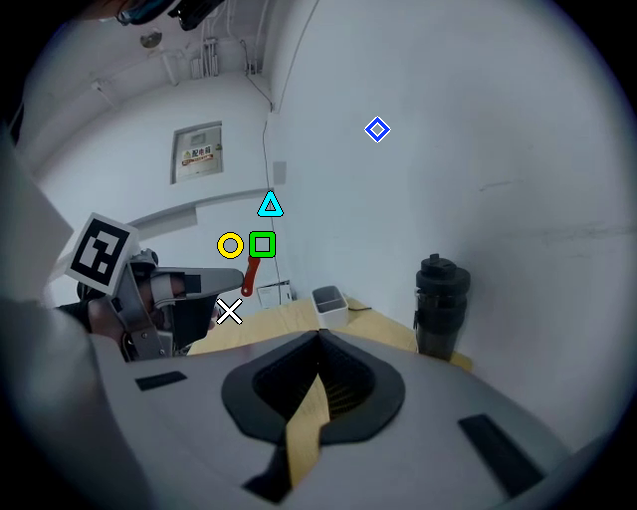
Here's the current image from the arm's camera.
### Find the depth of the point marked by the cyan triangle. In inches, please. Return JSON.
{"value_in": 46.5}

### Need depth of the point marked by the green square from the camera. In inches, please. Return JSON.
{"value_in": 46.7}

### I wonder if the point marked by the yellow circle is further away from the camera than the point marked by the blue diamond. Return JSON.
{"value": true}

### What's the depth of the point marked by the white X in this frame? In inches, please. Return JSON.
{"value_in": 44.6}

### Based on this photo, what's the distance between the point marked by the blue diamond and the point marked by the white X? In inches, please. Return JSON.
{"value_in": 57.6}

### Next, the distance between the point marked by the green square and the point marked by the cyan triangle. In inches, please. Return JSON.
{"value_in": 13.6}

